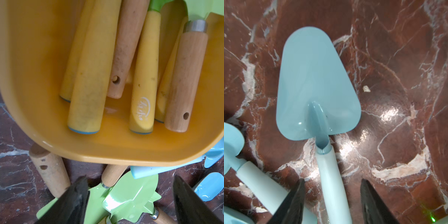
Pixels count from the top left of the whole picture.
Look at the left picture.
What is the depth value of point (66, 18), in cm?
10.7cm
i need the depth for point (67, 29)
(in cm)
11.0cm
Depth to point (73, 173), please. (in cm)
18.4cm
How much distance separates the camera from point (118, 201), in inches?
8.0in
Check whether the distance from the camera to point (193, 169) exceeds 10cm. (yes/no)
yes
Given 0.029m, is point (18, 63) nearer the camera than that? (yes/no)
no
